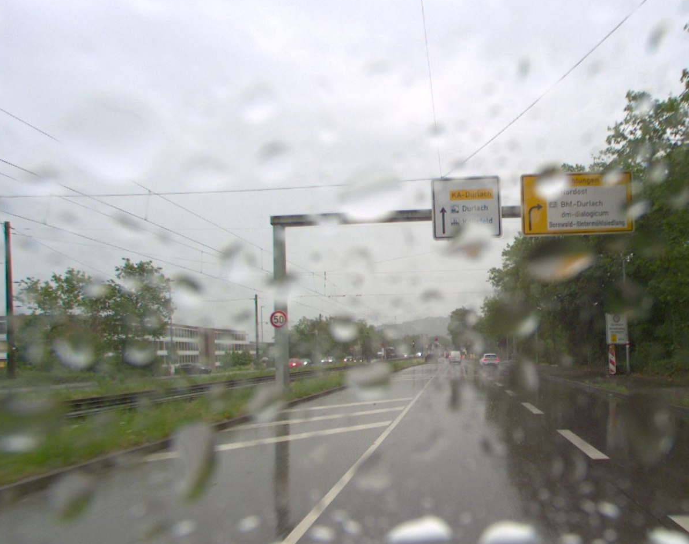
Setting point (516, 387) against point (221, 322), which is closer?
point (516, 387)

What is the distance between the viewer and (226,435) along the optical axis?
498 inches

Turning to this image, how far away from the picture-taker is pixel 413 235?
61.4ft

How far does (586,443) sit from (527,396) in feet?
30.7

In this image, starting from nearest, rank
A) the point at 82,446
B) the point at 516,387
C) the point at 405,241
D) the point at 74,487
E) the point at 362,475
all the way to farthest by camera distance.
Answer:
1. the point at 362,475
2. the point at 74,487
3. the point at 82,446
4. the point at 516,387
5. the point at 405,241

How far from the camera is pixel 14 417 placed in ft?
58.0

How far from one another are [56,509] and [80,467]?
1.80 ft

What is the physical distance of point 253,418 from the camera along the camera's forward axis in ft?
44.0

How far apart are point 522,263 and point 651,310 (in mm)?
13597

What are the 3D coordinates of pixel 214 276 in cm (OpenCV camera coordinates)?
(-400, 23, 1948)

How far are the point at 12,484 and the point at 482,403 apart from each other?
45.7 ft

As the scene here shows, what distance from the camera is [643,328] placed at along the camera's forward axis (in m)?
26.9

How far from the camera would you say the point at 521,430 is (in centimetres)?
1723

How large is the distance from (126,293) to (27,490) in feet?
175

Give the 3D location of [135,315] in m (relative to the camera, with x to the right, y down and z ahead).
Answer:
(-18.10, 4.21, 55.03)

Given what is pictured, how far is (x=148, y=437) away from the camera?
9.57 m

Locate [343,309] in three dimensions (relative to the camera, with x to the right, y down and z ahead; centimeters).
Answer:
(11, 129, 1965)

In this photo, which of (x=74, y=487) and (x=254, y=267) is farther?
(x=254, y=267)

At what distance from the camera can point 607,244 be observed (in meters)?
17.3

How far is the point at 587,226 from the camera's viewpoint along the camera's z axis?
17434mm

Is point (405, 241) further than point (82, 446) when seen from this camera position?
Yes

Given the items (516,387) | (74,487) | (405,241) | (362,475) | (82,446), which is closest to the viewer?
(362,475)

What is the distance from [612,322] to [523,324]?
12.0m
